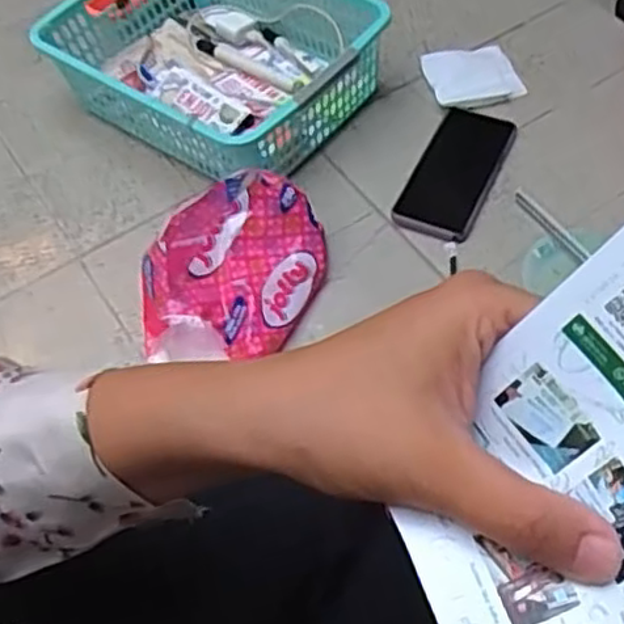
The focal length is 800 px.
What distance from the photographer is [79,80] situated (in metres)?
0.86

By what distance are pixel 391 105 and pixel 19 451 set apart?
0.68 metres

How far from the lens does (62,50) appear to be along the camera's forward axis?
826mm

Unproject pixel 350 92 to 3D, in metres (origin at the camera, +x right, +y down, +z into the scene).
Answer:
(0.043, -0.224, 0.831)

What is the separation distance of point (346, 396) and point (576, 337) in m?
0.06

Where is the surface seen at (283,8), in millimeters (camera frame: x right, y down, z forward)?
(-26, -328, 890)

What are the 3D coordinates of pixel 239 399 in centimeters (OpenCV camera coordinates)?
(-2.0, 2.5, 23.0)

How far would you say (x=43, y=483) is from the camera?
0.891 feet

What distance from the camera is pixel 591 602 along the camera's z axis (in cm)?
19.4

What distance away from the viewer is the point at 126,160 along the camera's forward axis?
2.801 ft

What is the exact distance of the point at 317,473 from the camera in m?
0.22

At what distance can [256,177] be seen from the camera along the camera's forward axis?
2.351 ft

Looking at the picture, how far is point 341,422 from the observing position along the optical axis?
0.693 feet

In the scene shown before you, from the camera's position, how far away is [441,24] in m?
0.95
